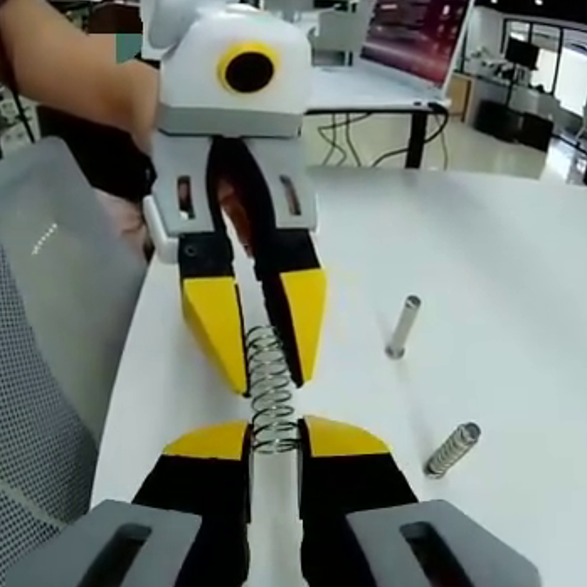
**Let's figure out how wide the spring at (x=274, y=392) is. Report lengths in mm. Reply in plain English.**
17 millimeters wide.

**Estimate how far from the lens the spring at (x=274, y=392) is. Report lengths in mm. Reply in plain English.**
Maybe 131 millimeters.

